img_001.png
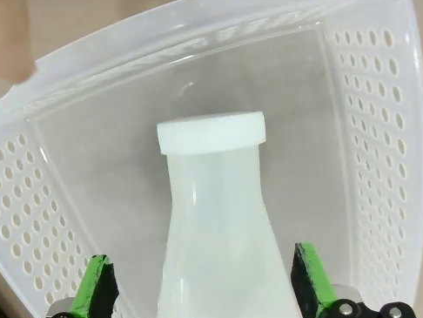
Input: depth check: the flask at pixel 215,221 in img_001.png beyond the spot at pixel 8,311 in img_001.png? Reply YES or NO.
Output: NO
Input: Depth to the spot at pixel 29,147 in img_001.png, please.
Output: around 17.6 cm
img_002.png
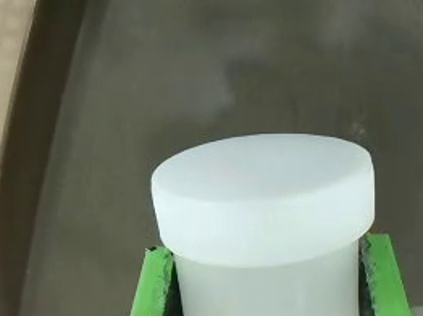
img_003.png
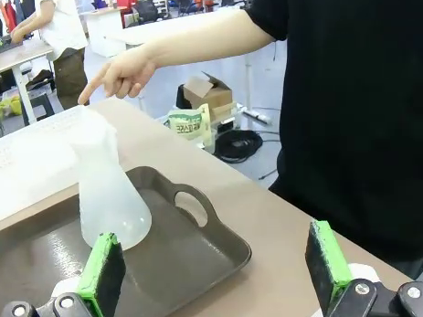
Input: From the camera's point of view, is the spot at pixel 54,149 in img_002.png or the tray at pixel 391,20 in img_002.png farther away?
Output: the spot at pixel 54,149 in img_002.png
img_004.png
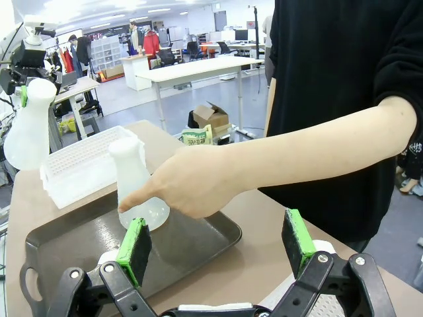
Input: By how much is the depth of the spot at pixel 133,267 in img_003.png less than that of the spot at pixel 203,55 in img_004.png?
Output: 573.7 cm
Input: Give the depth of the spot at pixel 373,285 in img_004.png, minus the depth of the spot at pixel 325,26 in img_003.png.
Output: -33.5 cm
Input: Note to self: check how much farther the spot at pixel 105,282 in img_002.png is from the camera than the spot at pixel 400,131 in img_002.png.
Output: around 4.8 cm
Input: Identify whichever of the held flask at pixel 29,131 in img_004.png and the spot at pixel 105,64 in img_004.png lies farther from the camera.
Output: the spot at pixel 105,64 in img_004.png
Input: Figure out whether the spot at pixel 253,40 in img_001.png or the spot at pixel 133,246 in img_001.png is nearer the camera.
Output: the spot at pixel 253,40 in img_001.png
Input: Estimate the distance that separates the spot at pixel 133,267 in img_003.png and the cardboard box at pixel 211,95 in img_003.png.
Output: around 191.2 cm
